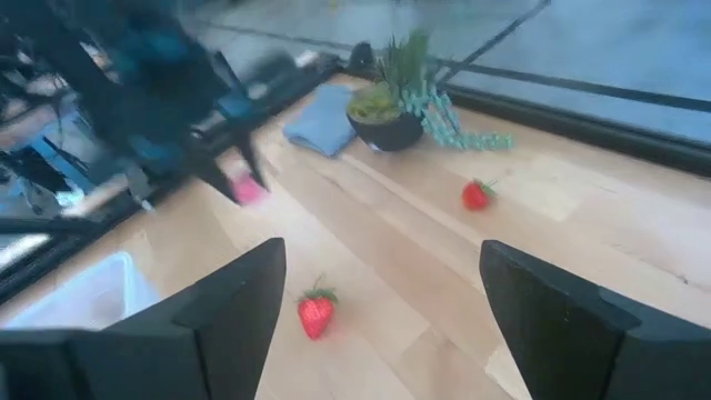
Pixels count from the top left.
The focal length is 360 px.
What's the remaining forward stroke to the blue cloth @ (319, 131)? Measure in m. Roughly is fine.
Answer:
0.44
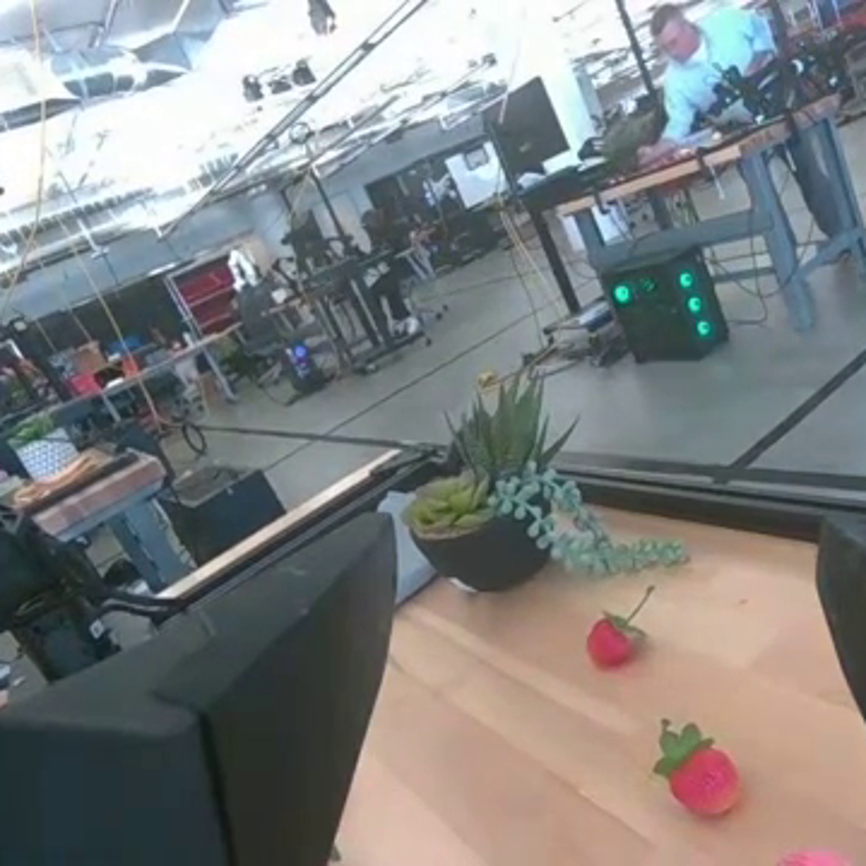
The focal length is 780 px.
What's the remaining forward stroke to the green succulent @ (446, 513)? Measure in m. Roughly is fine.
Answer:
0.38
